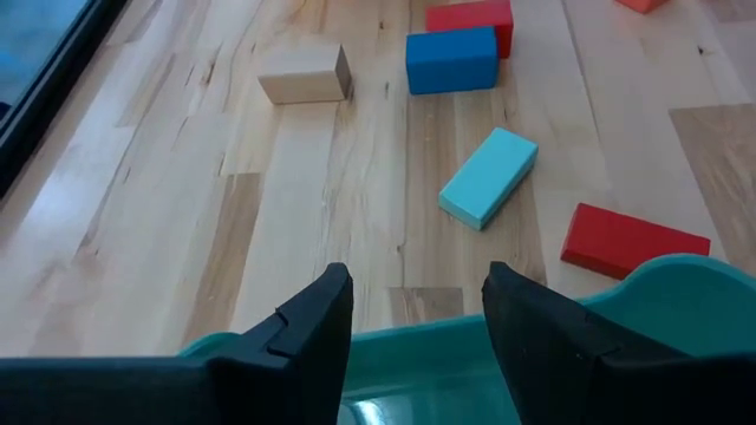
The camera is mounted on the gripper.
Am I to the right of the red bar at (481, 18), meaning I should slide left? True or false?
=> false
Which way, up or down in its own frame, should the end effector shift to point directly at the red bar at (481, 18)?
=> up
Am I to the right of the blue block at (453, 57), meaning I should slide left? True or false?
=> false
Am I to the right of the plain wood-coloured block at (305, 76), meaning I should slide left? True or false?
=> true
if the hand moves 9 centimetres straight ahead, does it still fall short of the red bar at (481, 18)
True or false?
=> true
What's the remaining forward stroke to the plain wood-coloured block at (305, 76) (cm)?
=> 19.3 centimetres
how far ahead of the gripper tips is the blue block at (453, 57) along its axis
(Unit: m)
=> 0.175 metres
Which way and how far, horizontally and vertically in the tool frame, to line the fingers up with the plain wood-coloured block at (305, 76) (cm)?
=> left by 6.5 centimetres / up by 5.7 centimetres
